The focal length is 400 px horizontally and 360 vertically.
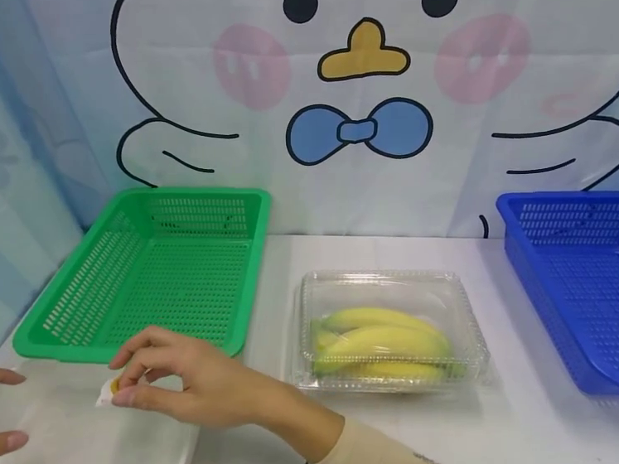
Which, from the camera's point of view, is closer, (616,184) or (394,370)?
(394,370)

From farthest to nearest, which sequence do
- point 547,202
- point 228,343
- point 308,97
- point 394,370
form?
point 547,202
point 308,97
point 394,370
point 228,343

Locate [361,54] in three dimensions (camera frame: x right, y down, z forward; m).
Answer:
(0.068, -0.258, 0.535)

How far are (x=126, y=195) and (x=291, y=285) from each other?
316 millimetres

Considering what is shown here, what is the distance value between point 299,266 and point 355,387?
0.260 m

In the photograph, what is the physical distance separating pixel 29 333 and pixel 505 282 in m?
0.657

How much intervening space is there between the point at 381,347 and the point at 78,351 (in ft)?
1.256

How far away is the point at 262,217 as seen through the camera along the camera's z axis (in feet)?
2.022

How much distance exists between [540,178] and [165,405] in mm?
632

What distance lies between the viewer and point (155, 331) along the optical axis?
376 mm

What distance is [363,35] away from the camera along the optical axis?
525 millimetres

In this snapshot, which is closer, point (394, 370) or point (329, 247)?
point (394, 370)

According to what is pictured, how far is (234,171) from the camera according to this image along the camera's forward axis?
2.149ft

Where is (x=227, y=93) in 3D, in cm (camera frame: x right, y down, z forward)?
(-11.8, -21.9, 57.3)

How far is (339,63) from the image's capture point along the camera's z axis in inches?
20.99

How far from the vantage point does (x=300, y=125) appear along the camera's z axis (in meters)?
0.590

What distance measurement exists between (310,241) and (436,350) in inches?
12.20

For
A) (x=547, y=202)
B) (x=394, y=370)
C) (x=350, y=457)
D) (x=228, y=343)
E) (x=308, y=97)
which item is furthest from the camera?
(x=547, y=202)

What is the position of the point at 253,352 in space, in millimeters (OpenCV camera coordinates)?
(-77, 182, 543)

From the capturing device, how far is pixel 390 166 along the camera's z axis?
0.648 meters

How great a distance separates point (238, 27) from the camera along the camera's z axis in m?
0.507

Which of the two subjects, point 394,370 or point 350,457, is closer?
point 350,457

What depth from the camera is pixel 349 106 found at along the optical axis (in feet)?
1.908
